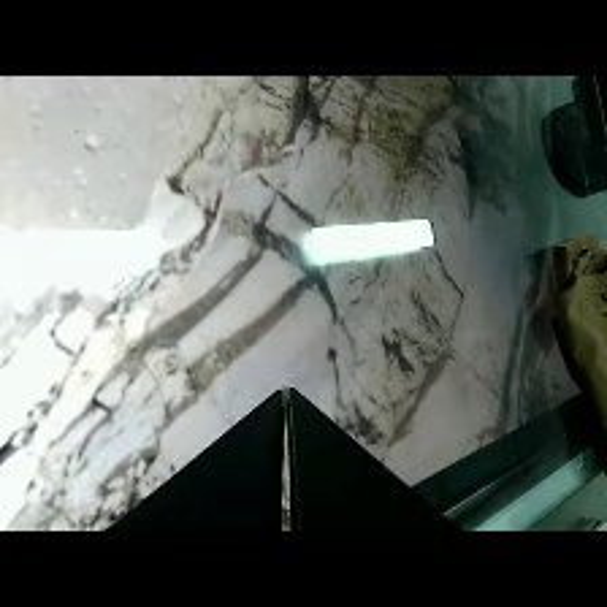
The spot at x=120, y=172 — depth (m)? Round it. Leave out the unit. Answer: 0.45
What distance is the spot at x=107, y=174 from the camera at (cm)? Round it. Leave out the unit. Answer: 44
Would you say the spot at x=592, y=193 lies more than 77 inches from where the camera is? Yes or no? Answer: No.
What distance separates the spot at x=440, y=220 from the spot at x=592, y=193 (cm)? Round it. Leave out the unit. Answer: 44
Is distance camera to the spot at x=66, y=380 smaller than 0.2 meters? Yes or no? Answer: No.
